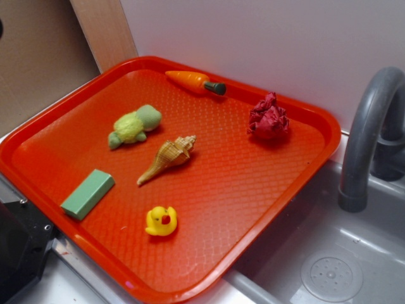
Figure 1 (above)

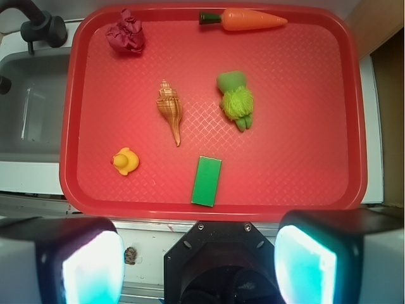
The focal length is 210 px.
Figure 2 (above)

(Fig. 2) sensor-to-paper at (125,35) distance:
28 centimetres
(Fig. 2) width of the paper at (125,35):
5 centimetres
